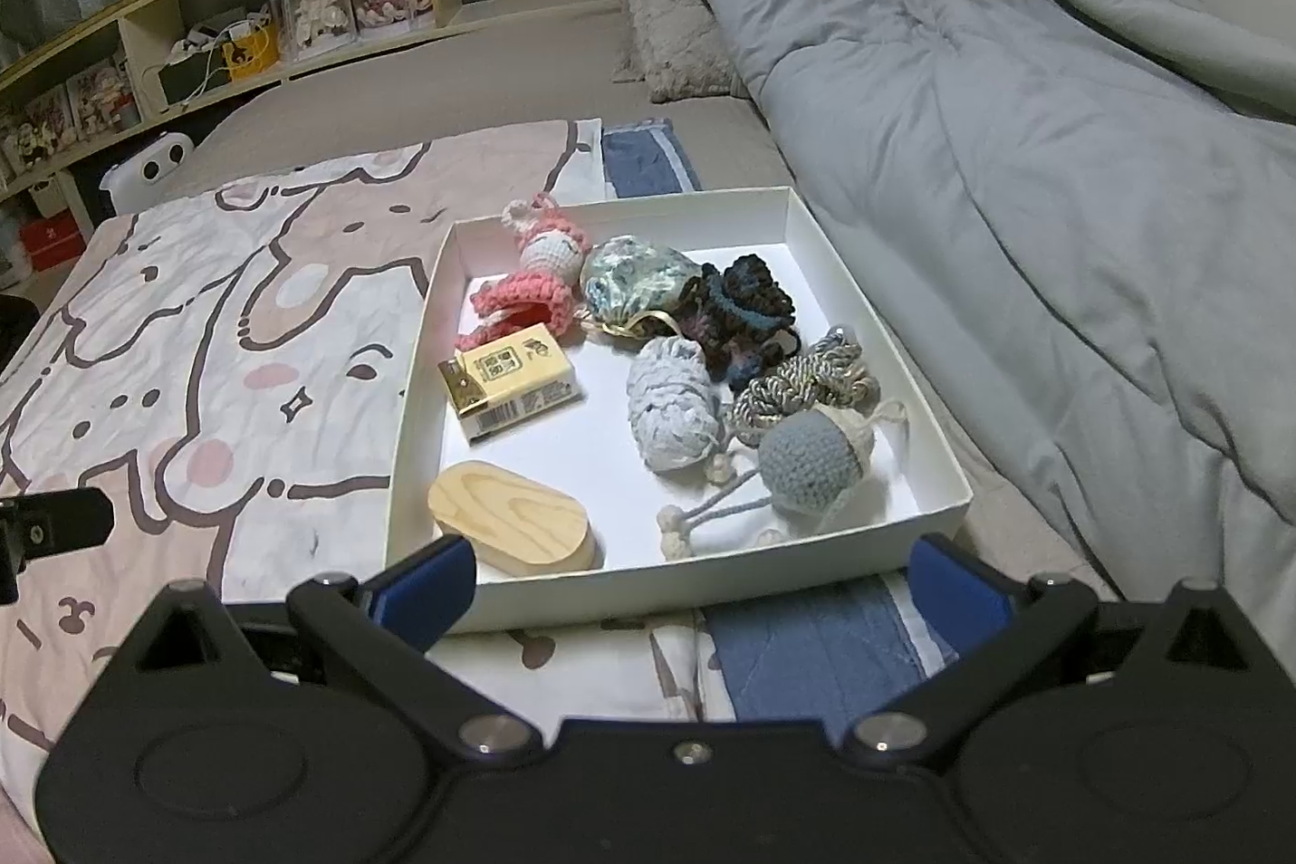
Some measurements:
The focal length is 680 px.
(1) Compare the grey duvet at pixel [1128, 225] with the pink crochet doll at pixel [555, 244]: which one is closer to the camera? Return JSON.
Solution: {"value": "grey duvet"}
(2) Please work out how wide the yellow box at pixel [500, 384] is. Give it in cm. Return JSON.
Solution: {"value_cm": 7.3}
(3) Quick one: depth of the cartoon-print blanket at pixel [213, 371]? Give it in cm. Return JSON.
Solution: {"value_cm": 43.9}
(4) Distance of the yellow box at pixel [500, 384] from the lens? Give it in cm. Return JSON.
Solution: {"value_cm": 37.8}
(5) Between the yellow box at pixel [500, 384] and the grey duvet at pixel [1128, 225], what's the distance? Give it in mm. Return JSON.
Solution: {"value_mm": 367}
